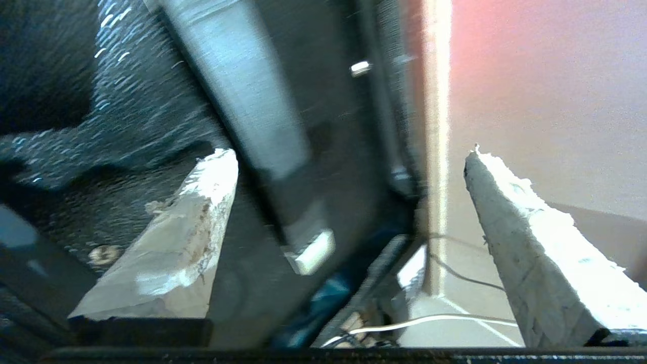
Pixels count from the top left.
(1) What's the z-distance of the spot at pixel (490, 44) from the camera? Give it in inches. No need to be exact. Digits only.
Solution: 13
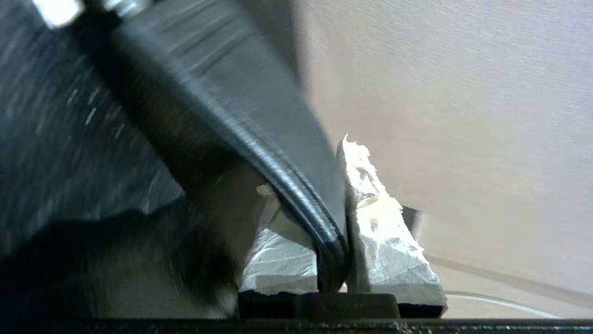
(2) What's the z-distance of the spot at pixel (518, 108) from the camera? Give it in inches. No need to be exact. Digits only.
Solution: 9
